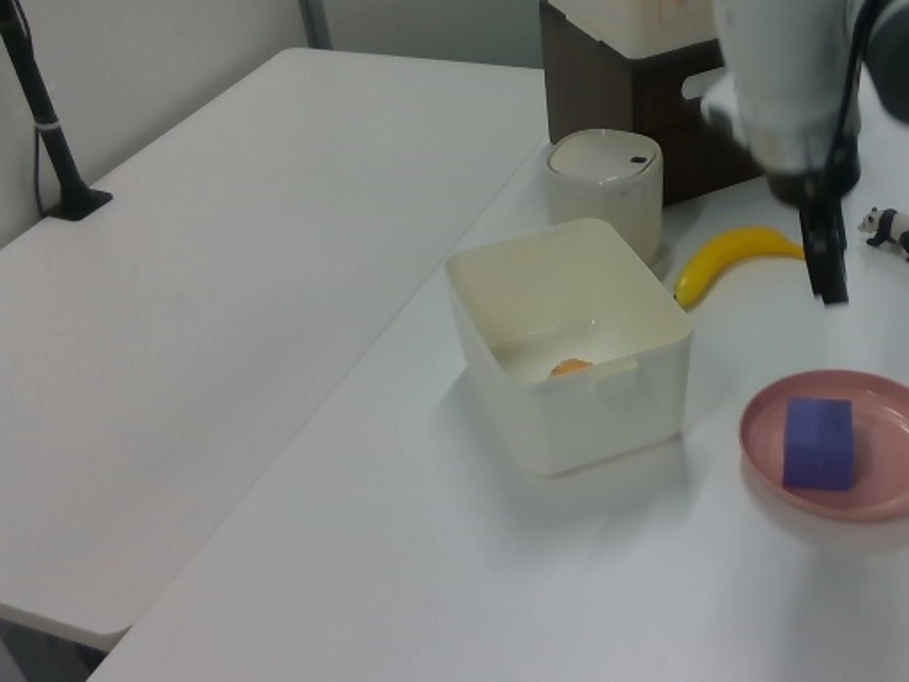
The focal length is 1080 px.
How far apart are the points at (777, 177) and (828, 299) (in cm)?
13.3
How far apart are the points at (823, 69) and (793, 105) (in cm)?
3.3
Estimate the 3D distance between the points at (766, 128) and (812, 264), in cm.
13.1
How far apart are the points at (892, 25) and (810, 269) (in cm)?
23.9
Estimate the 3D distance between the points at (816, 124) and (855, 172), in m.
0.090
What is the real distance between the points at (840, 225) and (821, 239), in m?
0.038
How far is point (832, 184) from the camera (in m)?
0.844
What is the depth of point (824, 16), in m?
0.723
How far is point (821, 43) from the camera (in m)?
0.734
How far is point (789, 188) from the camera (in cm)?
85.2
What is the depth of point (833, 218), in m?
0.886
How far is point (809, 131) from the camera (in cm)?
78.8
